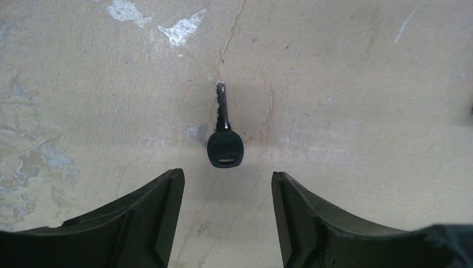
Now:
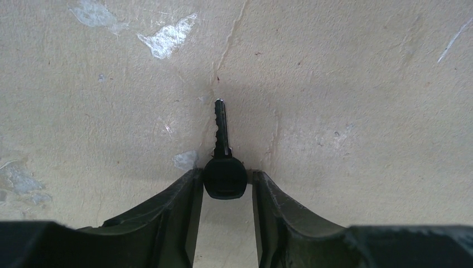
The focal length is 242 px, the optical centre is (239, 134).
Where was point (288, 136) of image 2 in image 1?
[281, 108]
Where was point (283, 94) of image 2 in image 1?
[275, 73]
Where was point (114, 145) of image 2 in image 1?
[135, 121]
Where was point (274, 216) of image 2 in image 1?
on the gripper
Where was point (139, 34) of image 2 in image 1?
[159, 26]
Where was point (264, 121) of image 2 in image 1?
[260, 96]
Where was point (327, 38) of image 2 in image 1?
[307, 26]
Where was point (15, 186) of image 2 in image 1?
[48, 162]
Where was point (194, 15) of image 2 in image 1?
[204, 10]
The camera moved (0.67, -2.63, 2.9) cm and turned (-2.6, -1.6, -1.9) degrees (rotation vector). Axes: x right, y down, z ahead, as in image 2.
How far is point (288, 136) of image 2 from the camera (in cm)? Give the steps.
Match in image 1: (281, 108)
Lens distortion: small
Corrected for the turn = (281, 108) rotated by (2.6, 1.6, 1.9) degrees = (289, 98)
Parallax in y = 98 − 136 = -38 px
Pixels from centre = 98 − 134 = -36 px
Depth = (focal length × move down − pixels from centre × move ahead) / parallax = (242 × (-2.63) − (-36) × 2.9) / (-38) = (-636.46 − (-104.4)) / (-38) = -532.06 / (-38) = 14.0 cm
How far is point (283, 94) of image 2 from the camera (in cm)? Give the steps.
Match in image 1: (275, 73)
Lens distortion: small
Corrected for the turn = (275, 73) rotated by (2.6, 1.6, 1.9) degrees = (285, 62)
Parallax in y = 62 − 94 = -32 px
Pixels from centre = 62 − 134 = -72 px
Depth = (focal length × move down − pixels from centre × move ahead) / parallax = (242 × (-2.63) − (-72) × 2.9) / (-32) = (-636.46 − (-208.8)) / (-32) = -427.66 / (-32) = 13.4 cm
